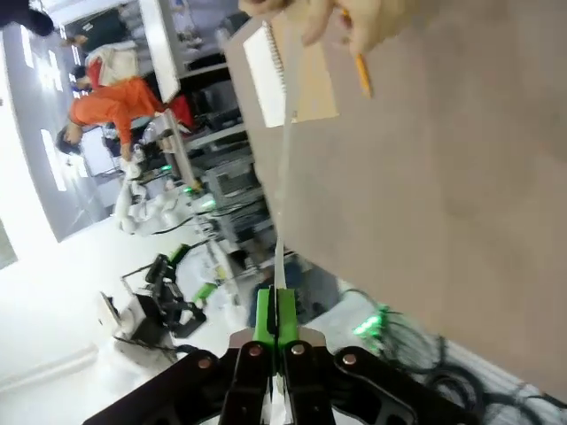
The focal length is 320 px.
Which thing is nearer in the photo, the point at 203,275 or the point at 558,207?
the point at 558,207

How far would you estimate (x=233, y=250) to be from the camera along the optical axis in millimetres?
2864

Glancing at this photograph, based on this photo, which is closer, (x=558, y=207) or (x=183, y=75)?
(x=558, y=207)

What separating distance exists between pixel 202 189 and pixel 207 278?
0.813 metres

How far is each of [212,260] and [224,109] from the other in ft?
6.129

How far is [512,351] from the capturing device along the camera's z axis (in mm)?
327

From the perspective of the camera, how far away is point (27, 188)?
299.8 centimetres

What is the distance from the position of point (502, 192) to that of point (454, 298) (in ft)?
0.618

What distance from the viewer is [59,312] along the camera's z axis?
3014 millimetres

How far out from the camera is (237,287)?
102.73 inches

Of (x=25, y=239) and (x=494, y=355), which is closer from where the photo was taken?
(x=494, y=355)

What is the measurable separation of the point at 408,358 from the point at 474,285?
22.52 inches

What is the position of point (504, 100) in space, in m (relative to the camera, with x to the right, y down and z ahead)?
(0.211, -0.115, 0.242)

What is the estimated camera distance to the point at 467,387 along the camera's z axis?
2.014 ft

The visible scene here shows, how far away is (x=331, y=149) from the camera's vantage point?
54.5 centimetres

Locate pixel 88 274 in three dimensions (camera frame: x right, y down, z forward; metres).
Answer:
(-2.238, 0.609, 3.166)

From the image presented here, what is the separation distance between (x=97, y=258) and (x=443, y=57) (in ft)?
12.395

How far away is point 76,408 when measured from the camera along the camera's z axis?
8.641ft

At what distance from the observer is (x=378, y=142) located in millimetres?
433

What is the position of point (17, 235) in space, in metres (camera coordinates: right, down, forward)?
(-3.396, 0.184, 3.078)

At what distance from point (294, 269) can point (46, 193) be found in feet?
10.773

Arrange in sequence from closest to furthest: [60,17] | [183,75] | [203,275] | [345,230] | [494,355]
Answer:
[494,355], [345,230], [183,75], [203,275], [60,17]

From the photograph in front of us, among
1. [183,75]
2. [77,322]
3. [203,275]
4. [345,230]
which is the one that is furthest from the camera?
[77,322]
